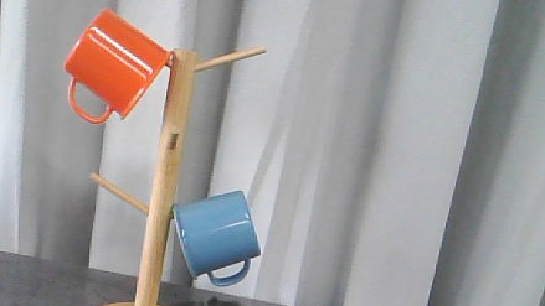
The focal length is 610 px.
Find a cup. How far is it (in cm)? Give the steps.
Position in the image: (117, 61)
Endpoints: (74, 46), (140, 95)
Apparent size = sqrt((140 - 74)**2 + (95 - 46)**2) = 82 px
True size ~ 6.6 cm
Distance from the camera = focal length * true size / apparent size = 610 * 6.6 / 82 = 49.1 cm
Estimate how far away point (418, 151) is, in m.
0.665
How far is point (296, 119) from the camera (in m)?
0.667
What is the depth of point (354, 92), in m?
0.681
